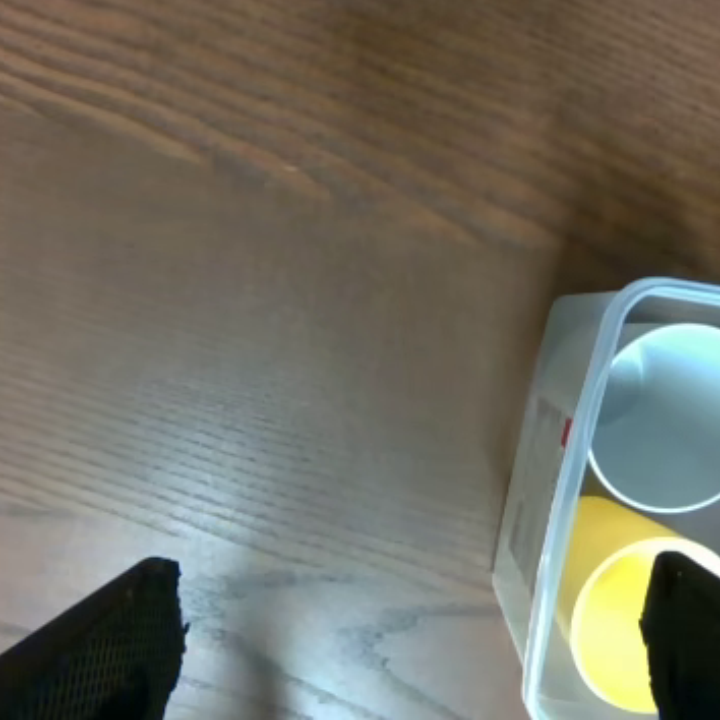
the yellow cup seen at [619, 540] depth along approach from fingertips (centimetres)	14.3
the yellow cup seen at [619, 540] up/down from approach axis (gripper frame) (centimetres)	down by 11.9
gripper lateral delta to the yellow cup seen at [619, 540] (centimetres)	right by 9.2
